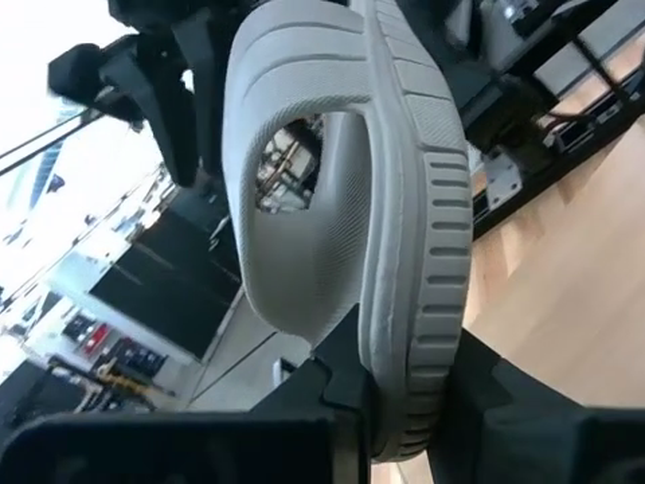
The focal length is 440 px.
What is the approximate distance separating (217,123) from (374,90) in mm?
163

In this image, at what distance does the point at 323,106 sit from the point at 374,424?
6.0cm

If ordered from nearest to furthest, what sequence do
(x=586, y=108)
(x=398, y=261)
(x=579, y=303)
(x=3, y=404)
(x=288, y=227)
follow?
(x=398, y=261), (x=288, y=227), (x=579, y=303), (x=586, y=108), (x=3, y=404)

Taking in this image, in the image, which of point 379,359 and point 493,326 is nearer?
point 379,359

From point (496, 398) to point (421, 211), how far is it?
32mm

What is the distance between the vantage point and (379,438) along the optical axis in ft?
0.256

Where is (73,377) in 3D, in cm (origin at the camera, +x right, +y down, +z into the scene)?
(-157.0, 85.4, 282.6)

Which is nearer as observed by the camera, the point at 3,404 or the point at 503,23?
the point at 503,23

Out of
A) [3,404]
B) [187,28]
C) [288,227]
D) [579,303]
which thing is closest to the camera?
[288,227]

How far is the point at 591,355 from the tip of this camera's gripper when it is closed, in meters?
0.263

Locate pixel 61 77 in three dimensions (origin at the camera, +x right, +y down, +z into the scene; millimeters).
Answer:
(-149, -94, 257)

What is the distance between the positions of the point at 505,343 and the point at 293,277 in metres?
0.301

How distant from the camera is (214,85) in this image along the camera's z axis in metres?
0.224

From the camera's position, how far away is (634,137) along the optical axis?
39.8 centimetres

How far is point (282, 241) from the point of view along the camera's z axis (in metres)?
0.147

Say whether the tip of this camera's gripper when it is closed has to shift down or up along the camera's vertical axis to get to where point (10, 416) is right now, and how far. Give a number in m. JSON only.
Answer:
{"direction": "down", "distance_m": 0.953}

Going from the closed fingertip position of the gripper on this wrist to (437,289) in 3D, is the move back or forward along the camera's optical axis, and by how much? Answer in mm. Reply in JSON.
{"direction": "back", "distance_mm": 36}

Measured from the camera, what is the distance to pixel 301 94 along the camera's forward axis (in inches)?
3.31

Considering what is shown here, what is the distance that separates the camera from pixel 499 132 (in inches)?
19.61

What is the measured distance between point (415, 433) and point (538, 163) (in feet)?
1.713

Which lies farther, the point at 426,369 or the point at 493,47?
the point at 493,47

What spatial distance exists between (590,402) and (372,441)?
0.268 meters

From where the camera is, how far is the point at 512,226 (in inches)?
21.36

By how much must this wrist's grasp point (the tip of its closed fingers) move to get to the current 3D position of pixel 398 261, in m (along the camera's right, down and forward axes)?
(-0.005, -0.017, -0.037)

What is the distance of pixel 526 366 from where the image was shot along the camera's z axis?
34.3 centimetres

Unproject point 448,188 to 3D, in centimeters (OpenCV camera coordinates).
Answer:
(2.2, -0.9, 7.5)

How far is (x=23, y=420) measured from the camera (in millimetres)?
2538
